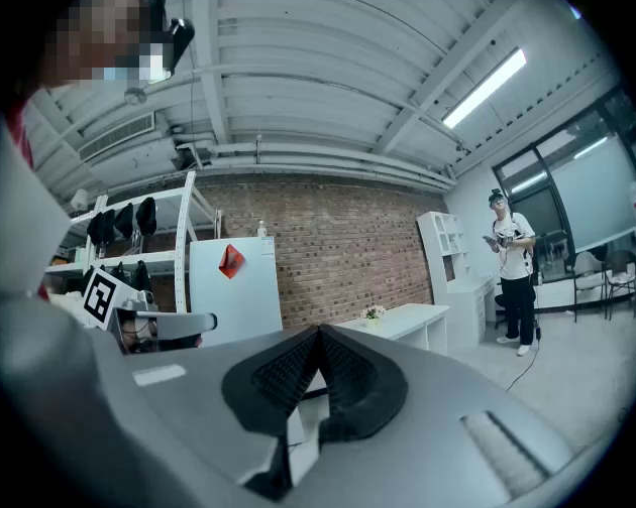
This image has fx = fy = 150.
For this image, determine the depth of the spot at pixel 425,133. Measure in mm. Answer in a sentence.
The distance between the lens and the spot at pixel 425,133 is 1469 mm.
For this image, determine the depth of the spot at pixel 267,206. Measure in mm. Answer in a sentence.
The distance between the lens and the spot at pixel 267,206 is 1556 mm.
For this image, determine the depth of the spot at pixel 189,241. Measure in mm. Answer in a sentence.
The distance between the lens and the spot at pixel 189,241 is 1142 mm.
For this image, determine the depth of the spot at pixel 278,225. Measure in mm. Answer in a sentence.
The distance between the lens and the spot at pixel 278,225 is 1542 mm.
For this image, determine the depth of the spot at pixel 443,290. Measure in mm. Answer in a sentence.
The distance between the lens and the spot at pixel 443,290 is 1657 mm.
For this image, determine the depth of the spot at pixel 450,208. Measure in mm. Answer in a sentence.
The distance between the lens and the spot at pixel 450,208 is 2334 mm.
